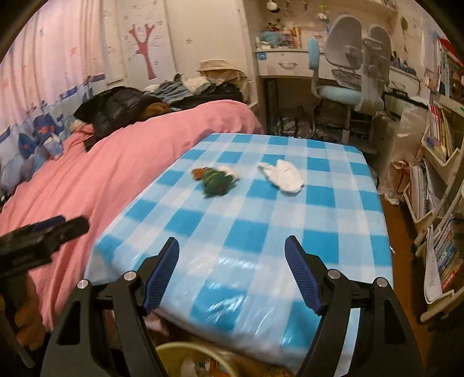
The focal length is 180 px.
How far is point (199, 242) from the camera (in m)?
0.253
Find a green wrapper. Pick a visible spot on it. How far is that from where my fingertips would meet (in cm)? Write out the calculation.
Where the fingertips would meet: at (233, 244), depth: about 12.9 cm
Green wrapper: at (216, 182), depth: about 33.3 cm
Forward = object depth - fingertip depth = 33.3 - 12.9 = 20.4 cm
Right of the fingertips: about -3.1 cm
Down from the fingertips: about -5.9 cm
Distance = sqrt(forward^2 + right^2 + down^2) = sqrt(20.4^2 + (-3.1)^2 + (-5.9)^2) = 21.5 cm
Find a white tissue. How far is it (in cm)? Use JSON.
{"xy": [286, 175], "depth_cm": 34.3}
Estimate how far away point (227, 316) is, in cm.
16.3
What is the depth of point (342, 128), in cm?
121.0
